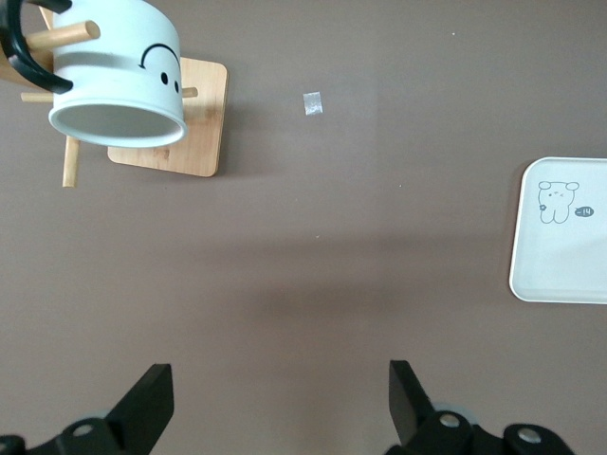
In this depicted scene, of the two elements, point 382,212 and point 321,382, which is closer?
point 382,212

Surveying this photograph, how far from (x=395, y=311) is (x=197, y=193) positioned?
0.354 meters

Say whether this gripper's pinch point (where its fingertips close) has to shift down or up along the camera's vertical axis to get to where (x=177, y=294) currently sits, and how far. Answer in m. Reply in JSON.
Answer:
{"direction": "down", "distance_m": 0.037}

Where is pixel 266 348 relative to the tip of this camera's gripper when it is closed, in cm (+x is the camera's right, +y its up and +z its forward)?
(-5.5, -12.6, 42.7)

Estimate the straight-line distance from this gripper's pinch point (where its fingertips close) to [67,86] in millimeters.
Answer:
230

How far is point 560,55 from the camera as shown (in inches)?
20.06

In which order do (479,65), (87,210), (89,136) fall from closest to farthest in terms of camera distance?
1. (89,136)
2. (479,65)
3. (87,210)

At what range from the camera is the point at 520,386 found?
59.5 centimetres

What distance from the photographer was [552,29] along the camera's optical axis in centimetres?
50.4

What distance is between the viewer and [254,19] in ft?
1.666

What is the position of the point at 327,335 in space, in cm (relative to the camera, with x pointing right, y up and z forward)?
(3.4, -16.5, 58.5)

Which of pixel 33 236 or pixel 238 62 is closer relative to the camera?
pixel 238 62

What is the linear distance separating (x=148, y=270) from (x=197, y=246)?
0.089 meters

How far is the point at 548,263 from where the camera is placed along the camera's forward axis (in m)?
0.558

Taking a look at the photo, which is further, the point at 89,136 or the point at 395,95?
the point at 395,95

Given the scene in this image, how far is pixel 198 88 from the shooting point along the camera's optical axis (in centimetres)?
51.2

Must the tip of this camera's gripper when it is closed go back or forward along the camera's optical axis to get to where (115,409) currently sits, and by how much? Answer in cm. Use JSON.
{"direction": "back", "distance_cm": 4.9}

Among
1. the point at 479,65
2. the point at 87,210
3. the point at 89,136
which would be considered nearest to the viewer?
the point at 89,136

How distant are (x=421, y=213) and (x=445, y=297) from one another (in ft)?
0.453

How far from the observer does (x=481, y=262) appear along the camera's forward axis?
1.842 feet

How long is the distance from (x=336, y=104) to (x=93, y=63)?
0.345 metres

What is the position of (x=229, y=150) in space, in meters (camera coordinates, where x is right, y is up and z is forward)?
(-0.112, 0.120, 0.539)

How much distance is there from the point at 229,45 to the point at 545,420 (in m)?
0.772

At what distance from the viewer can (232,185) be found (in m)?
0.548

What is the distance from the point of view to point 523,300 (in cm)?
56.6

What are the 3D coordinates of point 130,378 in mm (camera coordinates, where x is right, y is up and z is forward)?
(-292, -244, 605)

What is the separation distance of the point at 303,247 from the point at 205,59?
0.307 meters
